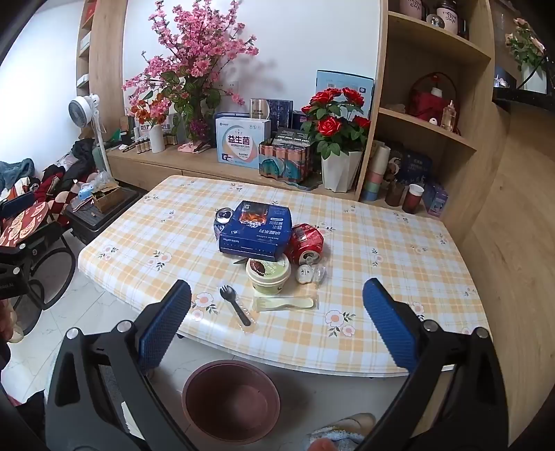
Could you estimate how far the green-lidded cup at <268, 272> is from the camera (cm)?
39.6 cm

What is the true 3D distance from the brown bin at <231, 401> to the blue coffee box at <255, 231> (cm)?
61.7 cm

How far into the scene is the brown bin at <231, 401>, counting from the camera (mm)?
536 mm

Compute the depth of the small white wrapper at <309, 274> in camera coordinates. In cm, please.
46.4 cm

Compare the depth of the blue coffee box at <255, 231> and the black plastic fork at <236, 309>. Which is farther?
The blue coffee box

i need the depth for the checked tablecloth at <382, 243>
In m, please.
0.576 m

